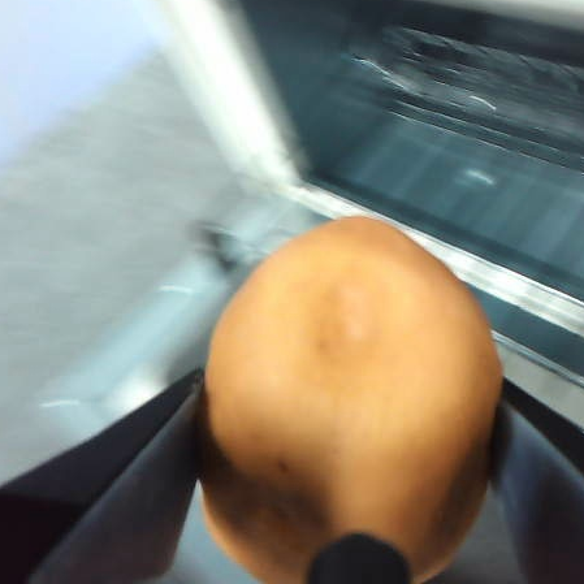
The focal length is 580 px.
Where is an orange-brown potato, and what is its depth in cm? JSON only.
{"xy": [354, 376], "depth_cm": 9.4}
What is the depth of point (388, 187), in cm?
32.9
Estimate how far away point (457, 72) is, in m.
0.332
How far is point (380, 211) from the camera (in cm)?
30.6
